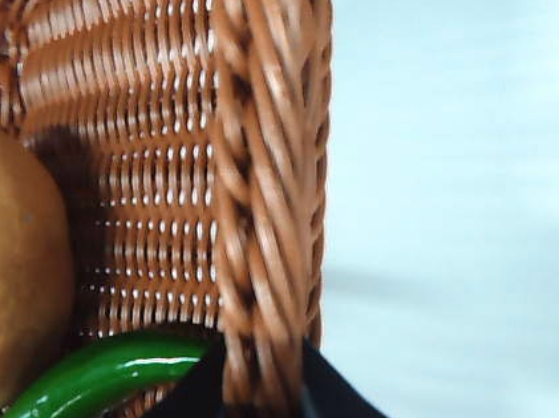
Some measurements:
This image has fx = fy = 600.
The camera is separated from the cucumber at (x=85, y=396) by 16.1 centimetres.
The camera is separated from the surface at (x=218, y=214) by 10.5 centimetres.
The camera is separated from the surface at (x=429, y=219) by 29.6 centimetres.
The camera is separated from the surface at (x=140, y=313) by 19.2 centimetres.
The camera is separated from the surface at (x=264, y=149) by 10.2 centimetres.
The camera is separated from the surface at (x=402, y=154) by 31.5 centimetres.
